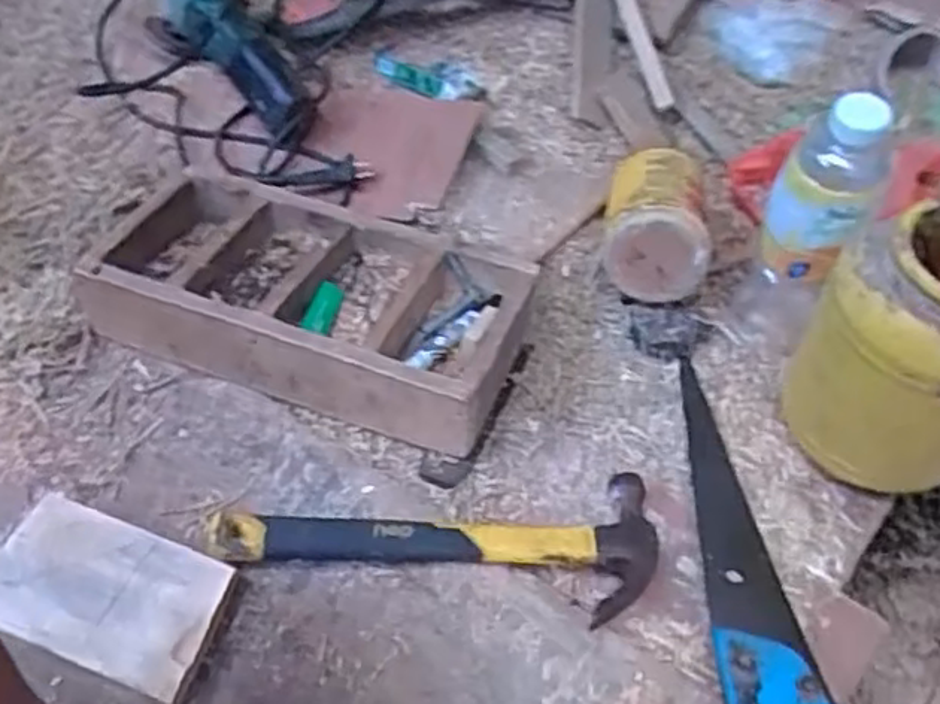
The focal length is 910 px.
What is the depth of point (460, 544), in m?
0.684
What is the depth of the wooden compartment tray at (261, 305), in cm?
81.3
